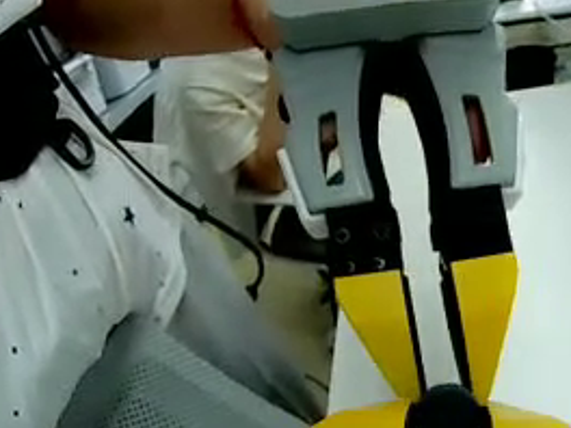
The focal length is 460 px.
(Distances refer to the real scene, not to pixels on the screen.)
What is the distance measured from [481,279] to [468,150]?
1.67 inches

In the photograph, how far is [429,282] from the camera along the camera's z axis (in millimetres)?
374

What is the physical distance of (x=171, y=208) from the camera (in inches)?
12.48

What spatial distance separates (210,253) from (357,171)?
0.788 ft

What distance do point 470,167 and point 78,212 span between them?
0.625 ft

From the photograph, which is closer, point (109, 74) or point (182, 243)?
point (182, 243)

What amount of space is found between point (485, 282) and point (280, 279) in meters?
1.279

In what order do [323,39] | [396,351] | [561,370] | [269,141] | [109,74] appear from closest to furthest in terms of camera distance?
1. [396,351]
2. [323,39]
3. [561,370]
4. [269,141]
5. [109,74]

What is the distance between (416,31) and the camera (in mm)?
147

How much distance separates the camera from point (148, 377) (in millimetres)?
257

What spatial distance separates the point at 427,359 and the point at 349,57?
244 millimetres

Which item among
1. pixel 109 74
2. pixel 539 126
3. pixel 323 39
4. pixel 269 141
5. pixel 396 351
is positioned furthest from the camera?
pixel 109 74

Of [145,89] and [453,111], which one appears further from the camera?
[145,89]

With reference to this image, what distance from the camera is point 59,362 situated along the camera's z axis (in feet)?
0.633

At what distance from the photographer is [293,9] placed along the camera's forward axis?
0.448 ft

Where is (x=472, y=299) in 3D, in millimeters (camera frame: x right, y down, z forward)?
(53, 26, 125)

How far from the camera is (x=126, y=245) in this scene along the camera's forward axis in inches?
10.01

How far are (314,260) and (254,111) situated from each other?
405mm

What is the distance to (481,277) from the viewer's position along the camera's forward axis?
12.5cm

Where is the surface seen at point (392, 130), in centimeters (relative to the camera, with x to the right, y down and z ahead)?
(14.4, -11.4, 60.6)

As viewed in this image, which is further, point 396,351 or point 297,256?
point 297,256

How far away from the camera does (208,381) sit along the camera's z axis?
28.1cm

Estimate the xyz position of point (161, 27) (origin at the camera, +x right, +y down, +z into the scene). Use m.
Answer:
(-0.095, -0.126, 0.298)
